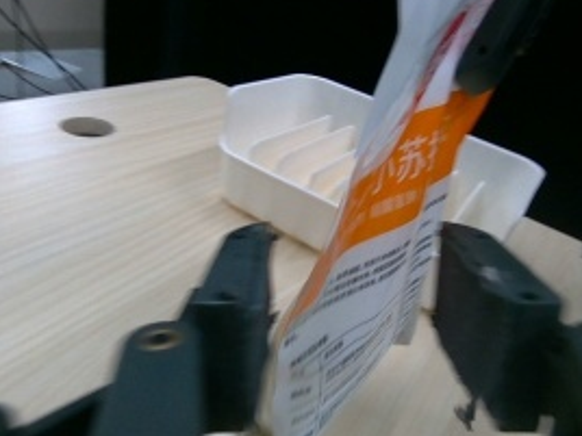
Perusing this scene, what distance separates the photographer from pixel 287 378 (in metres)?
0.140

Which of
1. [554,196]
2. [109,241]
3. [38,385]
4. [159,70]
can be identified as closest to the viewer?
[38,385]

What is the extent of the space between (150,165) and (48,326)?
8.14 inches

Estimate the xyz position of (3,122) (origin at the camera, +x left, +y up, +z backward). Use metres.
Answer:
(0.266, 0.088, -0.451)

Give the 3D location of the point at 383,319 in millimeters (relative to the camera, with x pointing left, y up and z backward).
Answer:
(-33, -37, -167)

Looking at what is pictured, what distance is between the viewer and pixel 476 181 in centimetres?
40.0

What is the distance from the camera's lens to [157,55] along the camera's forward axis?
1463 mm

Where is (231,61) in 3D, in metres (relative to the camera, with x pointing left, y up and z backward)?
(0.157, 0.414, -1.268)

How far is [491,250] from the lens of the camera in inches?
3.50

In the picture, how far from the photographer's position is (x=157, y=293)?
0.297m

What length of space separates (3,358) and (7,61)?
170.8 centimetres

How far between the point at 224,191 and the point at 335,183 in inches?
3.68

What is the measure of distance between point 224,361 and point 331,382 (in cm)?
9.2

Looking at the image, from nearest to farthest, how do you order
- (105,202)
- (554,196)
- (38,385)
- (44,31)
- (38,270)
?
(38,385), (38,270), (105,202), (554,196), (44,31)

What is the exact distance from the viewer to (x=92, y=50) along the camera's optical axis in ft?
5.831

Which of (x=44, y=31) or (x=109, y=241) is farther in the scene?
(x=44, y=31)

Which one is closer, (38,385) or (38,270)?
(38,385)

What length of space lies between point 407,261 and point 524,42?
3.39 inches

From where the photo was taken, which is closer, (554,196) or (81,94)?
(81,94)

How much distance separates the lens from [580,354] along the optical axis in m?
0.061

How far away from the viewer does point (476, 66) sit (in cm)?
15.6

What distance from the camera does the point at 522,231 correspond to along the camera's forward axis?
18.97 inches

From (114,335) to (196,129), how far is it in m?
0.317
